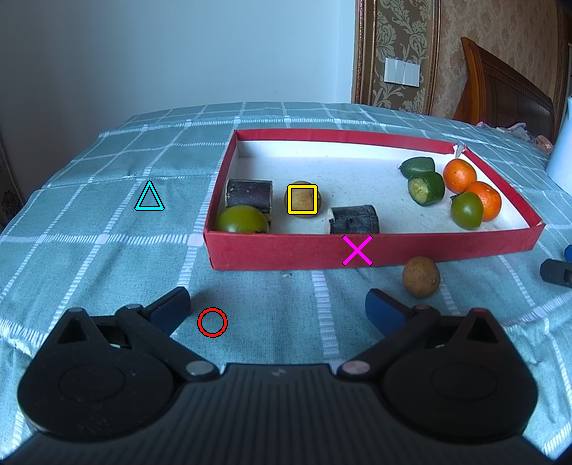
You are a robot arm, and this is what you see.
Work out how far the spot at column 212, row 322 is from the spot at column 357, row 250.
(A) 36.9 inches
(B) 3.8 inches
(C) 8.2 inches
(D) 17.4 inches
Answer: B
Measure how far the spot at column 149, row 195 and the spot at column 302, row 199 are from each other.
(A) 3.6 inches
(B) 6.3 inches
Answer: B
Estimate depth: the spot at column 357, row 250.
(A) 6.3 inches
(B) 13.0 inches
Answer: A
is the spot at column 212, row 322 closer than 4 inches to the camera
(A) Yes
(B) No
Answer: B
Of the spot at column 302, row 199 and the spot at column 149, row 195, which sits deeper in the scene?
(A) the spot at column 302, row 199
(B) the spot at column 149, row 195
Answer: B
